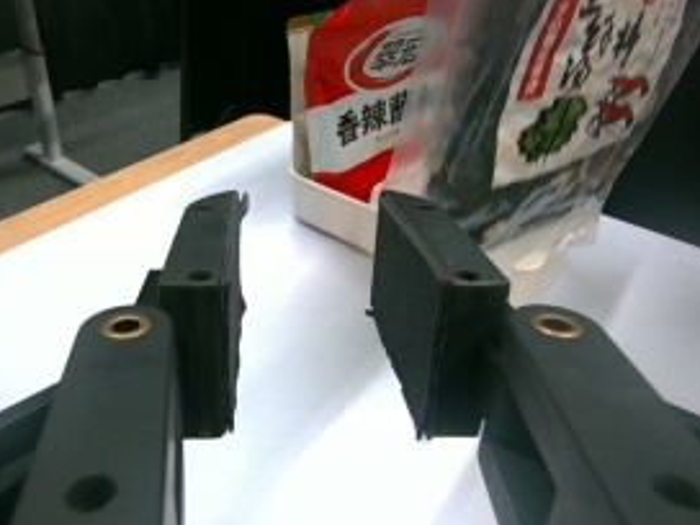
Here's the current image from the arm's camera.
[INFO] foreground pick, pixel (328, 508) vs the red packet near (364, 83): pixel (328, 508)
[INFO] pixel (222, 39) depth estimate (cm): 137.1
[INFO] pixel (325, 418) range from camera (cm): 33.7
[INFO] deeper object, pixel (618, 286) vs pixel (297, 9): pixel (297, 9)
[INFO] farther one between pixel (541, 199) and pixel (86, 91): pixel (86, 91)
